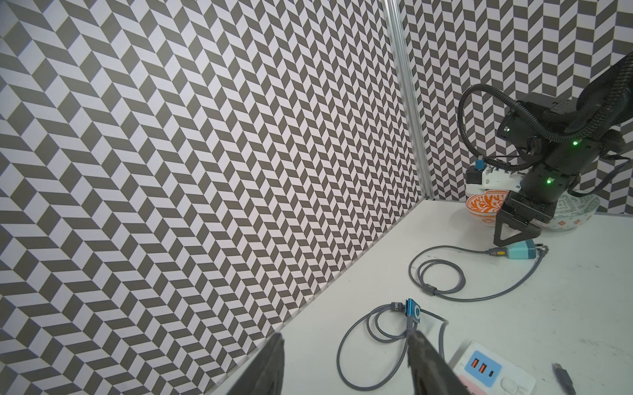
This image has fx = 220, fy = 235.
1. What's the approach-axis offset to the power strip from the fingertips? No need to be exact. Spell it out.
one hundred fourteen millimetres
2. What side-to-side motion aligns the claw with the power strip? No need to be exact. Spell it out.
right two hundred eight millimetres
